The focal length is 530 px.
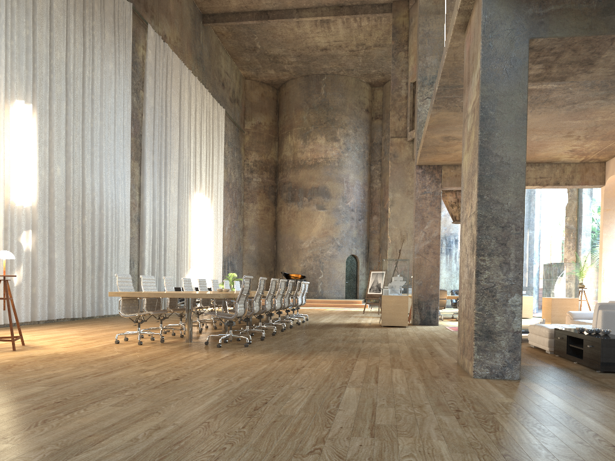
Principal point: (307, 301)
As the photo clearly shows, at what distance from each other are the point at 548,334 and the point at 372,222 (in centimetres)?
2136

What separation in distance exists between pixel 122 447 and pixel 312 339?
20.1ft

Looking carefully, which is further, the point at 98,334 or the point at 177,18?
the point at 177,18

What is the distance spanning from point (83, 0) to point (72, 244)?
5.79m

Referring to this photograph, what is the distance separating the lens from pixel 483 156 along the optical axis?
510cm

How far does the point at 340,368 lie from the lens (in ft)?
18.5

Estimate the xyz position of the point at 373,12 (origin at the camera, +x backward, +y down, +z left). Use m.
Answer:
(-19.80, -10.87, -2.47)

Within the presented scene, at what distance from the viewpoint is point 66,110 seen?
11.9 m

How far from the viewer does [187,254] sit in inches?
754

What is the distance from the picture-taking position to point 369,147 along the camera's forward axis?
27.8 m

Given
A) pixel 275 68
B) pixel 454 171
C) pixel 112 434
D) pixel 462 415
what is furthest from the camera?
pixel 275 68

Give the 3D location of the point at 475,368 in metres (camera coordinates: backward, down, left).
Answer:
(-5.15, 0.65, -1.65)

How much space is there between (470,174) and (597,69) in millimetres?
1836

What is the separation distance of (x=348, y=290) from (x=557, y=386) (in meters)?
22.4

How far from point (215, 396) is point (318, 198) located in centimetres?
2321

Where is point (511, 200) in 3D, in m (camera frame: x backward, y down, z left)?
(-5.07, -0.98, -1.96)

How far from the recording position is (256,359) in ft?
20.4

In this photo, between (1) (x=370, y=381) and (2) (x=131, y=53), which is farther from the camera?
(2) (x=131, y=53)

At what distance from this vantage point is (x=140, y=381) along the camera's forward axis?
4696 millimetres

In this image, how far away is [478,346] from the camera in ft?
16.9

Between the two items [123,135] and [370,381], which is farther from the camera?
[123,135]

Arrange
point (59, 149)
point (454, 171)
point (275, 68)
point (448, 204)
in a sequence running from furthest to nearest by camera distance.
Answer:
point (275, 68)
point (448, 204)
point (454, 171)
point (59, 149)

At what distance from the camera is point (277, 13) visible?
66.7 feet
